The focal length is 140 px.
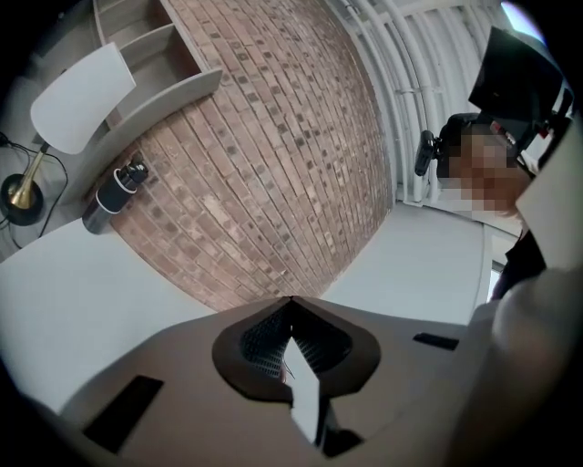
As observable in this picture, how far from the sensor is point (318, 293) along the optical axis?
39.38 inches

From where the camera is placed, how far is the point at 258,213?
55.2 centimetres

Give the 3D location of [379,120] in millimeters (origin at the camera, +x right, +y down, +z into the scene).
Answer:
(682, -825, 758)

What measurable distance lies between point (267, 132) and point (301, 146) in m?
0.165

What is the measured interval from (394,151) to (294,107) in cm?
107.8

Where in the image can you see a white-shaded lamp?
[77, 88]

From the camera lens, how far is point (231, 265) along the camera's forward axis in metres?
0.566

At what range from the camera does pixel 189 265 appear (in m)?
0.468

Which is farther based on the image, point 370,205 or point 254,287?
point 370,205

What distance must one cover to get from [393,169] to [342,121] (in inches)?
31.82

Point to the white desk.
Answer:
(81,283)

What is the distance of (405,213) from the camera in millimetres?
1176

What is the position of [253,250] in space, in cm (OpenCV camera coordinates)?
(-15.3, 8.6, 59.6)

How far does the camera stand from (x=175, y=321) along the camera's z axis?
32.0 cm

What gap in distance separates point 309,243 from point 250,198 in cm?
41.0

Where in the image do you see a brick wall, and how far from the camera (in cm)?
[273, 155], 50.2 cm

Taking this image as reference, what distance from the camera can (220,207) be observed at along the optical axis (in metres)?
0.468

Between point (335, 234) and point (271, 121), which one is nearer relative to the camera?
point (271, 121)

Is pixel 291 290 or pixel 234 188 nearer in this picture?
pixel 234 188

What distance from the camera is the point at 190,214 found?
1.379ft

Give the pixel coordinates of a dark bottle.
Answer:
(110, 190)
